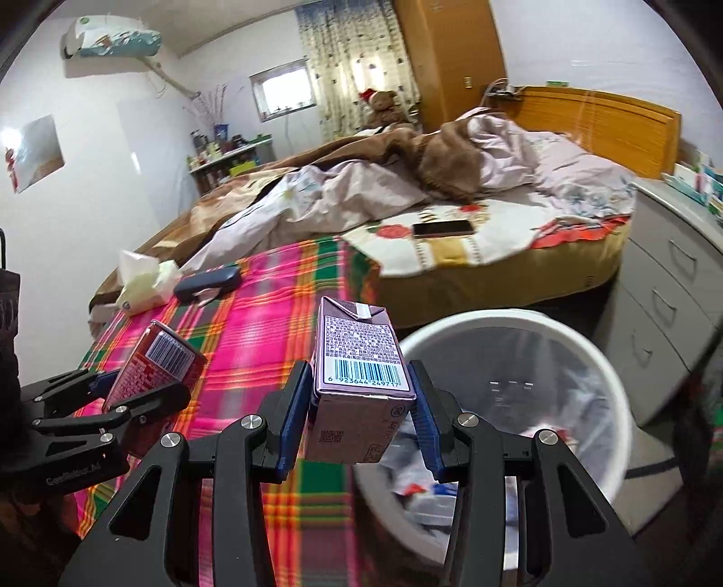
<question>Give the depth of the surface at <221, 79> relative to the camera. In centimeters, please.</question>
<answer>182.2 centimeters</answer>
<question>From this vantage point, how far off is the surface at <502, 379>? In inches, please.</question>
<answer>10.4 inches</answer>
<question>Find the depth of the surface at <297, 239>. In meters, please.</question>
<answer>0.733 meters</answer>
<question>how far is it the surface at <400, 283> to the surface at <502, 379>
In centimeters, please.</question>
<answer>35.4 centimeters</answer>
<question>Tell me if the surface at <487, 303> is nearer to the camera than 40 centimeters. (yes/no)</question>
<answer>no</answer>
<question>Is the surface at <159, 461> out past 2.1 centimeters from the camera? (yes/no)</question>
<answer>yes</answer>
